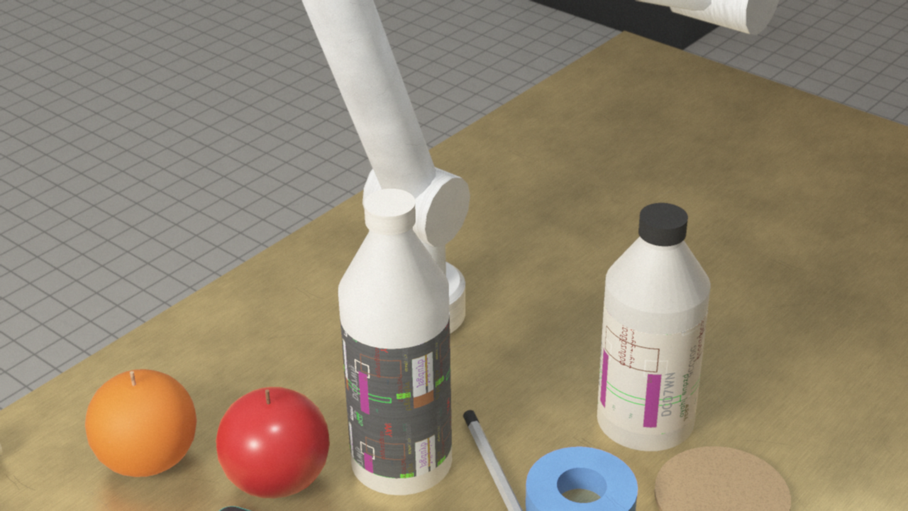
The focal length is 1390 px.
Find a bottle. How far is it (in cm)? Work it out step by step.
Position in the image: (396, 353)
Edge pixels: (342, 343), (449, 340)
Apparent span = sqrt((449 - 342)^2 + (343 - 340)^2) = 107 px
Physical span ≈ 6.6 cm
Distance = focal length * physical span / apparent span = 1390 * 6.6 / 107 = 85.7 cm
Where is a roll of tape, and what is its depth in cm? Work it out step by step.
Position in the image: (580, 475)
Edge pixels: (527, 479), (635, 479)
Apparent span = 635 - 527 = 108 px
Physical span ≈ 6.9 cm
Distance = focal length * physical span / apparent span = 1390 * 6.9 / 108 = 88.8 cm
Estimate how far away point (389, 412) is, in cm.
86.2
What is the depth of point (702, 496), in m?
0.894
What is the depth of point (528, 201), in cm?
118.8
